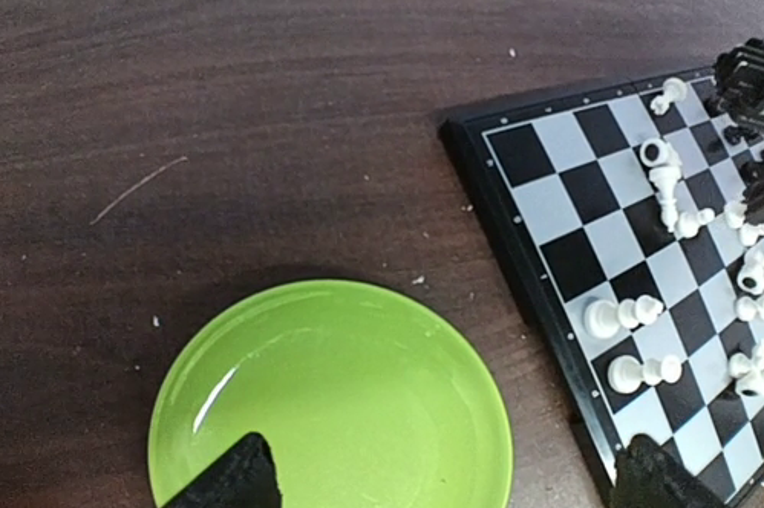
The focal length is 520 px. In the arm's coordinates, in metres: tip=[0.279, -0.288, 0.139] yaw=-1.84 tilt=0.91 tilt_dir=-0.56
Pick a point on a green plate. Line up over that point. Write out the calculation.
Green plate: at (375, 406)
Where the gripper would land: (344, 437)
Error right in the picture ≈ 0.014 m
Error up in the picture ≈ 0.014 m
Picture right, in the arm's axes = (cos(yaw), sin(yaw)) = (cos(-1.84), sin(-1.84)) = (-0.266, -0.964)
Picture up, in the arm's axes = (-sin(yaw), cos(yaw)) = (0.964, -0.266)
Move = error right · picture right + error up · picture up = 0.014 · (-0.266, -0.964) + 0.014 · (0.964, -0.266) = (0.010, -0.017) m
Target = tip + move = (0.279, -0.288) + (0.010, -0.017) = (0.289, -0.305) m
Distance to move = √(0.010² + (-0.017)²) = 0.01972 m
Lined up already (within 0.02 m)? 0.01972 < 0.02, so yes
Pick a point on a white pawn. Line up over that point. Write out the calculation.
White pawn: at (628, 374)
Where the gripper would land: (344, 437)
Error right in the picture ≈ 0.132 m
Error up in the picture ≈ 0.028 m
Picture right, in the arm's axes = (cos(yaw), sin(yaw)) = (cos(-1.84), sin(-1.84)) = (-0.266, -0.964)
Picture up, in the arm's axes = (-sin(yaw), cos(yaw)) = (0.964, -0.266)
Move = error right · picture right + error up · picture up = 0.132 · (-0.266, -0.964) + 0.028 · (0.964, -0.266) = (-0.008, -0.135) m
Target = tip + move = (0.279, -0.288) + (-0.008, -0.135) = (0.271, -0.423) m
Distance to move = √((-0.008)² + (-0.135)²) = 0.135 m
Lined up already (within 0.02 m)? 0.135 ≥ 0.02, so no
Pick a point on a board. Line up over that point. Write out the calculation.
Board: at (545, 161)
Where the gripper would land: (344, 437)
Error right in the picture ≈ 0.095 m
Error up in the picture ≈ 0.140 m
Picture right, in the arm's axes = (cos(yaw), sin(yaw)) = (cos(-1.84), sin(-1.84)) = (-0.266, -0.964)
Picture up, in the arm's axes = (-sin(yaw), cos(yaw)) = (0.964, -0.266)
Move = error right · picture right + error up · picture up = 0.095 · (-0.266, -0.964) + 0.140 · (0.964, -0.266) = (0.110, -0.129) m
Target = tip + move = (0.279, -0.288) + (0.110, -0.129) = (0.389, -0.417) m
Distance to move = √(0.110² + (-0.129)²) = 0.170 m
Lined up already (within 0.02 m)? 0.170 ≥ 0.02, so no
